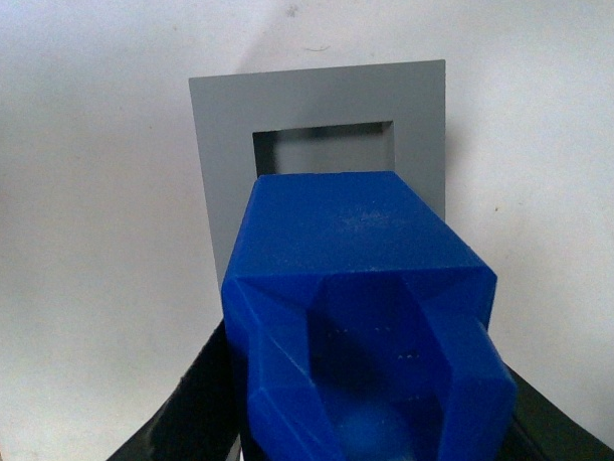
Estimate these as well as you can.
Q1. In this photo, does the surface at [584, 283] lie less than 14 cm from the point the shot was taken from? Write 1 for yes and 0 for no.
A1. 0

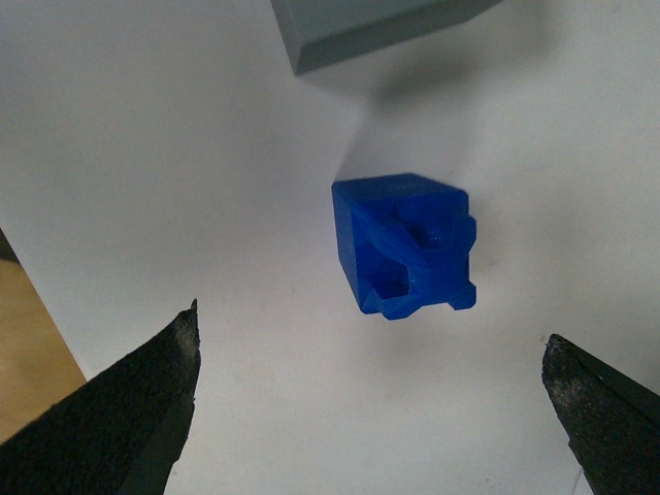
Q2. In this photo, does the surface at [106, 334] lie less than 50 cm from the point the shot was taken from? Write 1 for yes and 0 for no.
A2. 1

